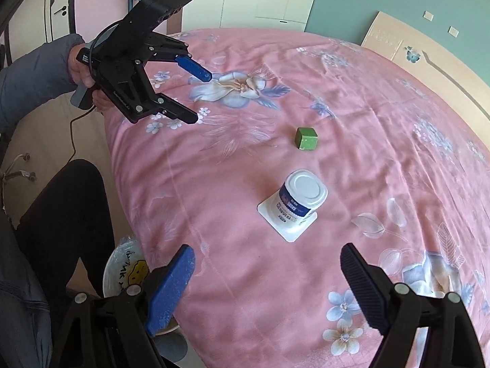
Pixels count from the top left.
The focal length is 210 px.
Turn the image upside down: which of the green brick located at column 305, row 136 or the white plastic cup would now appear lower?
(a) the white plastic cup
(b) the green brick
b
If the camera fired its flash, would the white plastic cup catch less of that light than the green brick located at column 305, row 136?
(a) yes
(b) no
b
